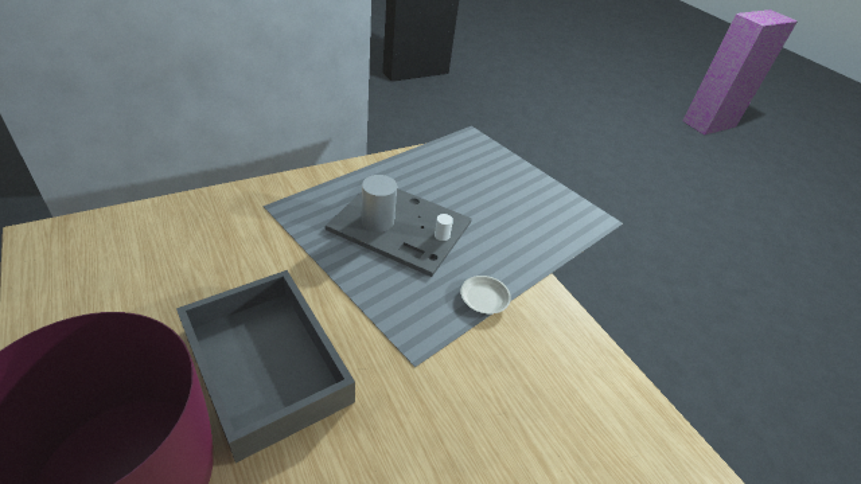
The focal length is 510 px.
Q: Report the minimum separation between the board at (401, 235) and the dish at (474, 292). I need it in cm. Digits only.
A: 4.4
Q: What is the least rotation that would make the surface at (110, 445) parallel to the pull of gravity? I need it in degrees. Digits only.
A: 90
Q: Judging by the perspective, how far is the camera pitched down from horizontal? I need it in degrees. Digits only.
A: 43
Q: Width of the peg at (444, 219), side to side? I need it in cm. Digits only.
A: 2.3
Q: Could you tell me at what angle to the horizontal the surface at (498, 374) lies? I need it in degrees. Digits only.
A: 0
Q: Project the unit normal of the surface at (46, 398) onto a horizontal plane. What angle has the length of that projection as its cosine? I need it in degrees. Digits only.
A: 3
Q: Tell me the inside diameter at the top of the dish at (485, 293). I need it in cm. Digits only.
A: 6.3
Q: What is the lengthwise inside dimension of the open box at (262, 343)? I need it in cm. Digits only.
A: 16.4
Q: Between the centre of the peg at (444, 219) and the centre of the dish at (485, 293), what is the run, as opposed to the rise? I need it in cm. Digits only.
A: 12.4
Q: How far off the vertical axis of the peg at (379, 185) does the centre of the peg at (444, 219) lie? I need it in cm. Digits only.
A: 9.8
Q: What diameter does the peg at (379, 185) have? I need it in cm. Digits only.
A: 4.9
